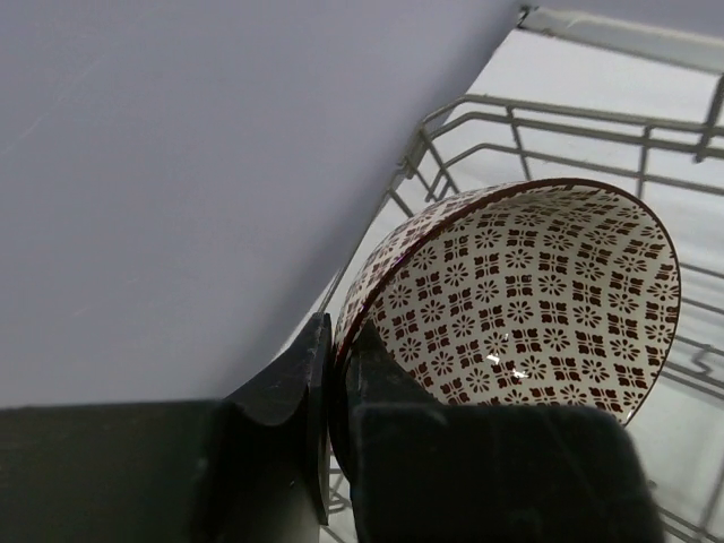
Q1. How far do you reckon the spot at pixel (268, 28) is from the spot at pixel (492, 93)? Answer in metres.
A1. Looks like 0.262m.

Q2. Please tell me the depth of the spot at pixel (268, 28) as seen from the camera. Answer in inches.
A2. It's 13.5in away.

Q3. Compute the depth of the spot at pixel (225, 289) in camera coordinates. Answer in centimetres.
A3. The spot at pixel (225, 289) sits about 44.8cm away.

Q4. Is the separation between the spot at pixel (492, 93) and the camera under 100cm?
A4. Yes.

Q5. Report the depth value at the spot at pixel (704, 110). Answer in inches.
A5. It's about 14.9in away.

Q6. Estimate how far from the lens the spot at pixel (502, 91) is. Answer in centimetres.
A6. 48.4cm from the camera.

